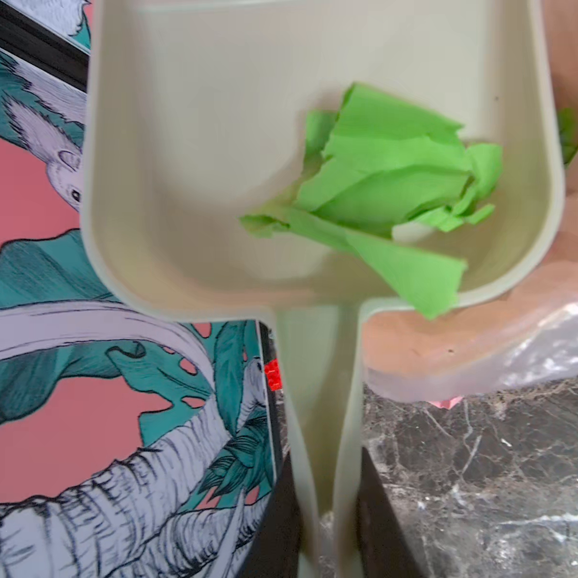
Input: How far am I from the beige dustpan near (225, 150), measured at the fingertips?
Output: 3.8 inches
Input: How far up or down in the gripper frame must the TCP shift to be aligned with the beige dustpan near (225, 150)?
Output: 3.0 inches up
